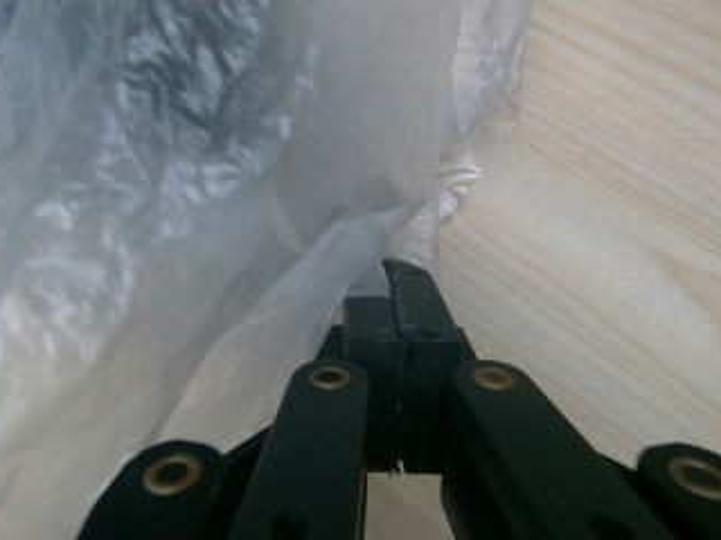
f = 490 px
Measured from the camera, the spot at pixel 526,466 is 5.6 cm away.
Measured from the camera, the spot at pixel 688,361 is 12.2 cm away.
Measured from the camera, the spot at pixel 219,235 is 12.1 cm away.
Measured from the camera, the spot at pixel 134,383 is 11.0 cm away.
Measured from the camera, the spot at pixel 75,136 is 13.1 cm away.
